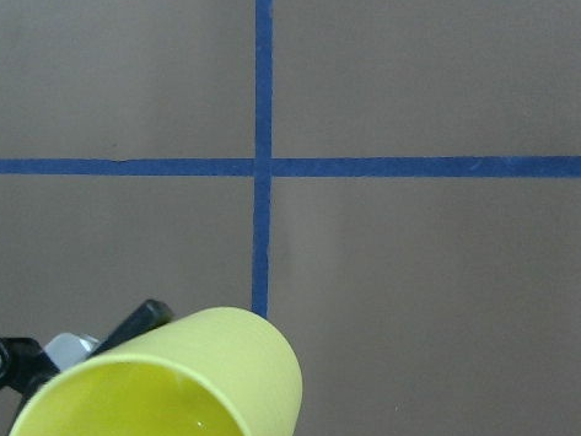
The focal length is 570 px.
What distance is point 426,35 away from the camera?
0.29 m

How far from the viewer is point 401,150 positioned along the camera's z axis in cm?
29.8

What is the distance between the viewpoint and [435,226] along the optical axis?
294 mm

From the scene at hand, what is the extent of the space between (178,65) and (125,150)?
60 mm

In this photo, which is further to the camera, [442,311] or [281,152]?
[281,152]

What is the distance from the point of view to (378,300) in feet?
1.00

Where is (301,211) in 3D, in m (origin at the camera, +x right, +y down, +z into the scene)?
(0.006, -0.003, 0.314)

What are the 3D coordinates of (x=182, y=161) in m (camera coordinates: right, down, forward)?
(-0.063, -0.033, 0.325)

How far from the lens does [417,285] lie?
0.978 feet

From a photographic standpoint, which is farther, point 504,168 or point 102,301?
point 102,301

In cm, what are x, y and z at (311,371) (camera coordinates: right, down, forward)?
(1.2, 8.6, 31.7)

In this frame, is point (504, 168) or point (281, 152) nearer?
point (504, 168)

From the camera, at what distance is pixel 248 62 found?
311mm

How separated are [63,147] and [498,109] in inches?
9.95

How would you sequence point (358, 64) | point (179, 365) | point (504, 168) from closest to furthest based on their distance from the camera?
point (179, 365) < point (504, 168) < point (358, 64)

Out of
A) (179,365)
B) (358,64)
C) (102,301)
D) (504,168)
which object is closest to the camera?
(179,365)

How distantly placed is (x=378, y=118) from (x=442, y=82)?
0.04 metres

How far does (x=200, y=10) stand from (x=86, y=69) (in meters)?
0.08

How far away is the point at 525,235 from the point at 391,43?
0.12 m

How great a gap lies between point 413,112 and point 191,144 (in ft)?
0.41

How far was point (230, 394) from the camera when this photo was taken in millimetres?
139

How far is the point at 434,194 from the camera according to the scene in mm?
292

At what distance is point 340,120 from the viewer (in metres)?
0.31
